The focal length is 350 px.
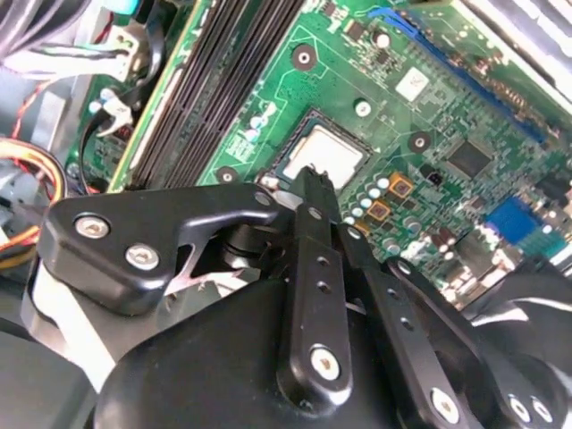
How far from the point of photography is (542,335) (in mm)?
153

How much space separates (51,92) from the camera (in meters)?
0.18

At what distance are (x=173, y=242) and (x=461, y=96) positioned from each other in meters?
0.16

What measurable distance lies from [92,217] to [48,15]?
0.260 ft

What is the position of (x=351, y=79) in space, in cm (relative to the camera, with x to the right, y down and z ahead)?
(3.3, -6.5, 17.3)

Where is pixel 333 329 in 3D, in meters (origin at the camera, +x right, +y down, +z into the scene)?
(0.010, 0.024, 0.072)

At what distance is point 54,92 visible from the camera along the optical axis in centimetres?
18.4

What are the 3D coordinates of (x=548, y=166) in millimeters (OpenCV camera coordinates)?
(147, -26, 195)

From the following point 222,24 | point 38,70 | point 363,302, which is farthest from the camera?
point 222,24

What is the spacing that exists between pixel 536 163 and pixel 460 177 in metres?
0.04

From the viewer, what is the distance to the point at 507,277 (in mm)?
168

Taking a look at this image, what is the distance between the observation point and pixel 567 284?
14.7cm

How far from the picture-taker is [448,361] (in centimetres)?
10.1

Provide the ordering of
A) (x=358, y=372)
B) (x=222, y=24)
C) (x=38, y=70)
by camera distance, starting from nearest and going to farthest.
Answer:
(x=358, y=372)
(x=38, y=70)
(x=222, y=24)

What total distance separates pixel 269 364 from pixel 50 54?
0.13 m

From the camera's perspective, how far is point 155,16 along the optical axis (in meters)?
0.14

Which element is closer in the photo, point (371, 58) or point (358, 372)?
point (358, 372)

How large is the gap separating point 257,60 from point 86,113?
95mm

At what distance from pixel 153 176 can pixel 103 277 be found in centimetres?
13.9

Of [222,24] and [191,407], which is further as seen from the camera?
[222,24]

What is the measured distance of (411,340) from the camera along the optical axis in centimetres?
7.9

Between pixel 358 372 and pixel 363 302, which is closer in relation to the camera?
pixel 358 372

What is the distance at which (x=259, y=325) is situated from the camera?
0.07 meters
